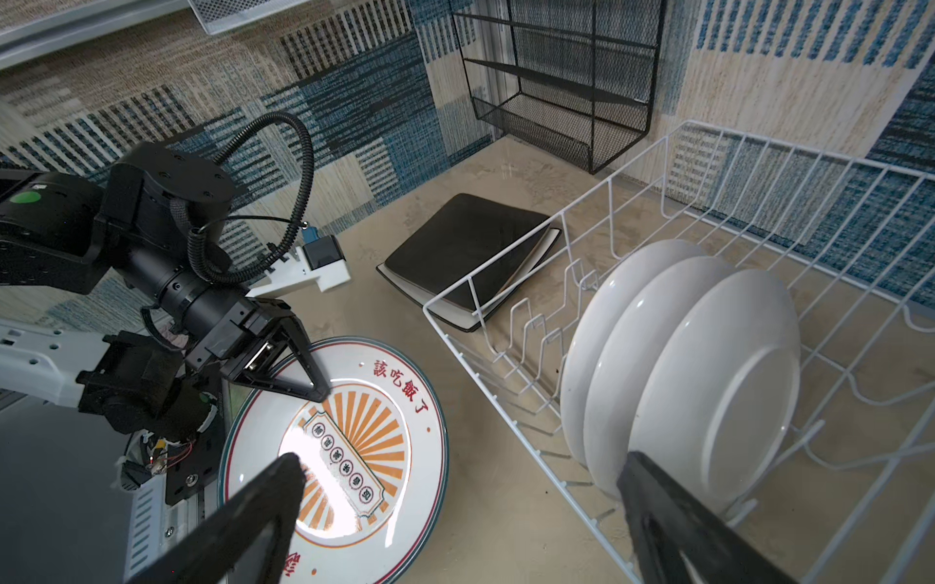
1. What's the spacing between the jaw tips and the round white plate at (368, 441)? Answer in mm.
238 mm
